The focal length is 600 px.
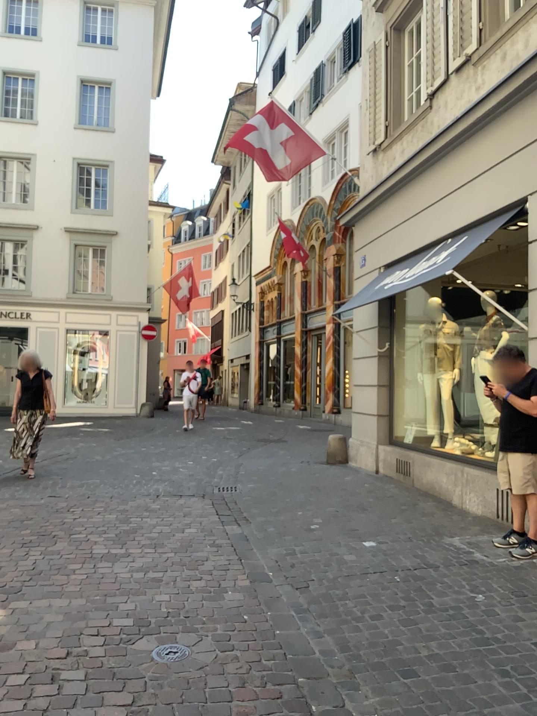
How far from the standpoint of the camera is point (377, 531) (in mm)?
4977

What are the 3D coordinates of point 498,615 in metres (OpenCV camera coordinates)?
(1.27, 1.44, 3.34)

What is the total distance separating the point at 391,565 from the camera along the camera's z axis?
4.17m

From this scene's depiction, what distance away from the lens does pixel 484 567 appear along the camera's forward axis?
4.08m

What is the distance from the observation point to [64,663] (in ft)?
8.91

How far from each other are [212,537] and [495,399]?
2.49m

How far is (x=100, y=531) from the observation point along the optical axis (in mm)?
4832

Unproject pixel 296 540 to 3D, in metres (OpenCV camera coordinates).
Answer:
(0.21, 1.46, 4.79)

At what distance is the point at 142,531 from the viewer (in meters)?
4.88

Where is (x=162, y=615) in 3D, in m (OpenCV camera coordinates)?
(-0.58, 1.41, 3.27)

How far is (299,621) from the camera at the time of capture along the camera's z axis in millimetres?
3305

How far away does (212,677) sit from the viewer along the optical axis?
105 inches

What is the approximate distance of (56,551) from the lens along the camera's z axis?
4.31 m

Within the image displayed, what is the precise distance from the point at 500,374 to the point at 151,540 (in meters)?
2.97
